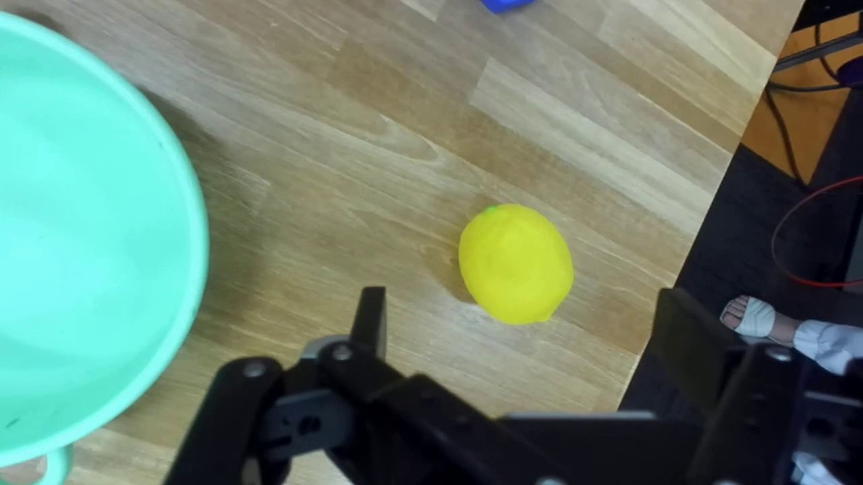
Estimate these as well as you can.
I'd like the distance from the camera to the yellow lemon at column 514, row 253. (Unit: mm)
216 millimetres
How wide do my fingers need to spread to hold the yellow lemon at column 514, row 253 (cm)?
5.6 centimetres
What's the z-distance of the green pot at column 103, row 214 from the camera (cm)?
21.5 centimetres
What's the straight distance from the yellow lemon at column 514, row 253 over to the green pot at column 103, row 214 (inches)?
7.0 inches
